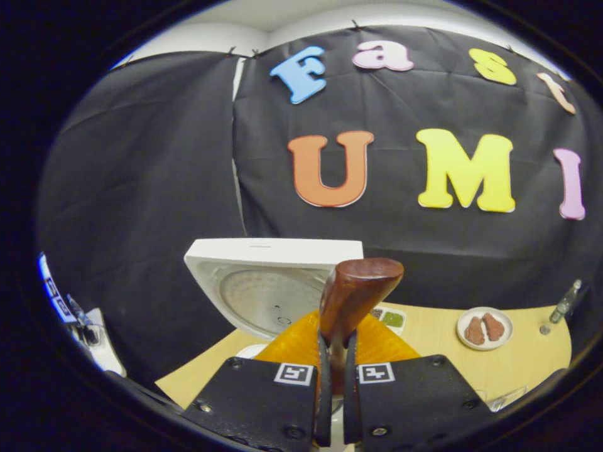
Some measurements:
### Camera-to-point at <202, 326> range? (in inches) Number only.
36.8

### Tell me how far into the scene the point at <338, 322> sits, measured from the camera. (in inches) Number only.
3.5

### What distance is the point at <211, 343> from the camera at? (in inches) Number only.
37.9

### What's the depth to the point at <500, 205>? (in inches) Number only.
16.4

